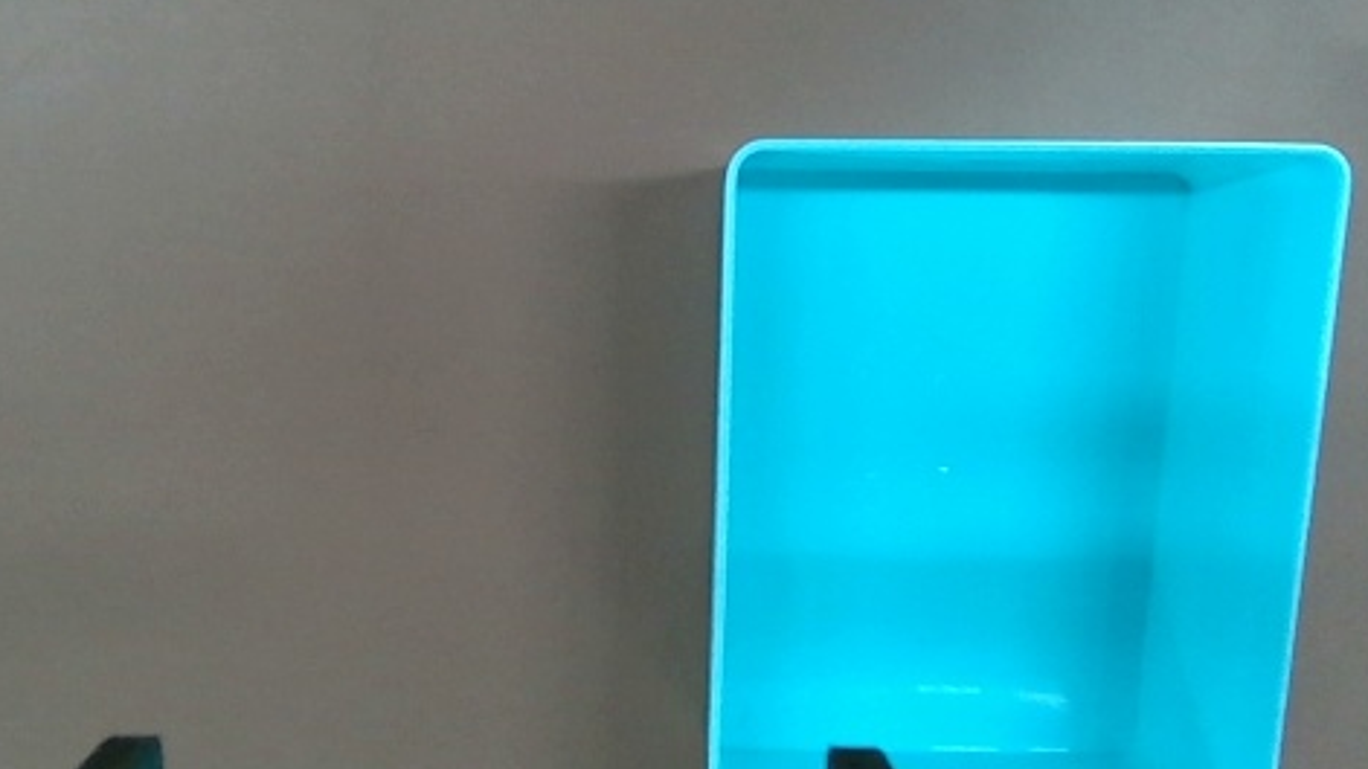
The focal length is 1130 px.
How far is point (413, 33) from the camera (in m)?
0.525
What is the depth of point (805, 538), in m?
0.566
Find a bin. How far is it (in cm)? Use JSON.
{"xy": [1224, 523], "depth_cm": 51.5}
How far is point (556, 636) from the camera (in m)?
0.576
